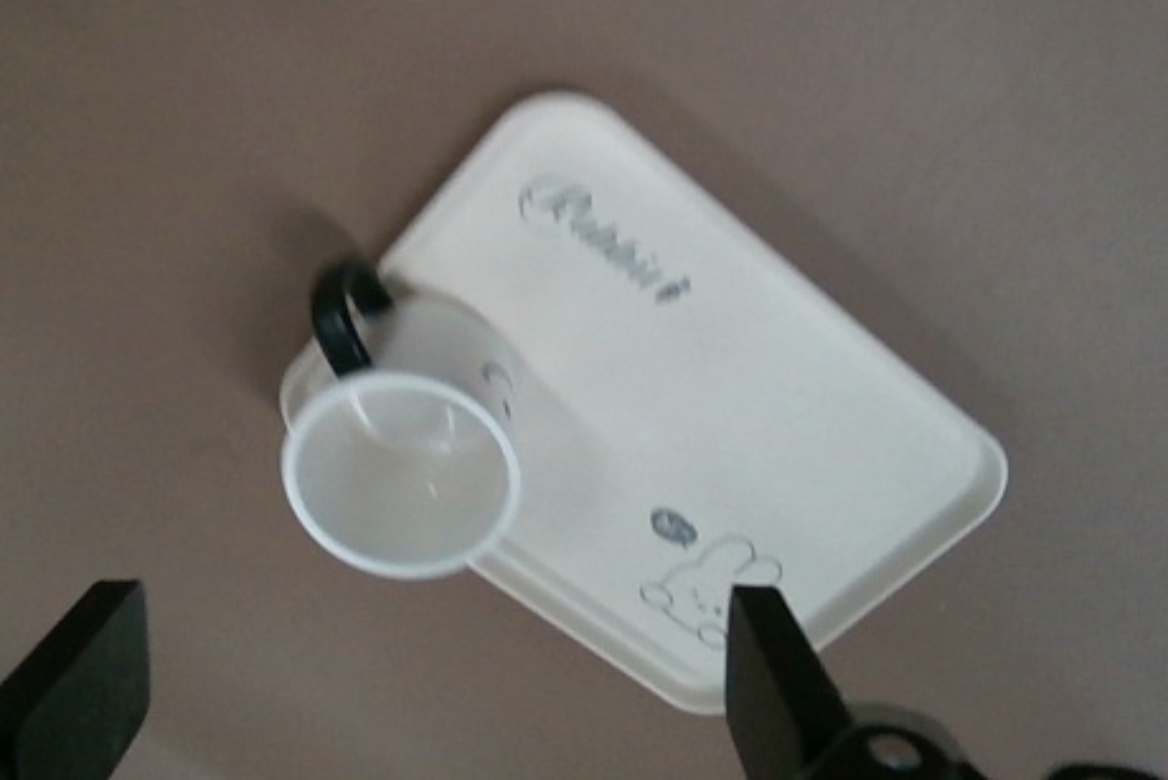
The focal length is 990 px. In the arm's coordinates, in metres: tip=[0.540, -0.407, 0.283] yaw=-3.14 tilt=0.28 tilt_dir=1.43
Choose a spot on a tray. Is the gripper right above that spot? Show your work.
Tray: at (719, 433)
Spot straight below the gripper: (497, 174)
Gap right in the image: about 0.105 m
Gap up in the image: about -0.131 m
Image right, in the arm's axes = (cos(yaw), sin(yaw)) = (cos(-3.14), sin(-3.14)) = (-1.000, -0.002)
Image up, in the arm's axes = (-sin(yaw), cos(yaw)) = (0.002, -1.000)
Move = gap right * image right + gap up * image up = 0.105 * (-1.000, -0.002) + (-0.131) * (0.002, -1.000) = (-0.105, 0.131) m
Goal = tip + move = (0.540, -0.407) + (-0.105, 0.131) = (0.435, -0.276) m
Distance to move = sqrt((-0.105)^2 + 0.131^2) = 0.168 m
Lined up (within 0.02 m)? 0.168 >= 0.02, so no
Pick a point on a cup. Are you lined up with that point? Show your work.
Cup: at (402, 481)
Spot straight below the gripper: (497, 174)
Gap right in the image: about -0.046 m
Gap up in the image: about -0.138 m
Image right, in the arm's axes = (cos(yaw), sin(yaw)) = (cos(-3.14), sin(-3.14)) = (-1.000, -0.002)
Image up, in the arm's axes = (-sin(yaw), cos(yaw)) = (0.002, -1.000)
Move = gap right * image right + gap up * image up = -0.046 * (-1.000, -0.002) + (-0.138) * (0.002, -1.000) = (0.046, 0.138) m
Goal = tip + move = (0.540, -0.407) + (0.046, 0.138) = (0.586, -0.269) m
Distance to move = sqrt(0.046^2 + 0.138^2) = 0.145 m
Lined up (within 0.02 m)? 0.145 >= 0.02, so no
